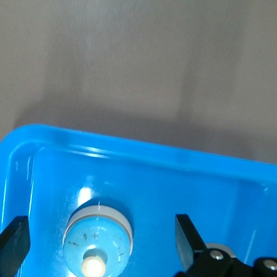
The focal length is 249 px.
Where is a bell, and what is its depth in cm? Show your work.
Pixel: (97, 246)
Endpoints: (63, 242), (133, 242)
Apparent span = 133 - 63 = 70 px
Physical span ~ 6.1 cm
Depth = focal length * physical span / apparent span = 249 * 6.1 / 70 = 21.7 cm
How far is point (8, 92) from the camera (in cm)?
21.7
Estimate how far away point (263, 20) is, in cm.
20.4
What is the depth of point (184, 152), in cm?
19.4
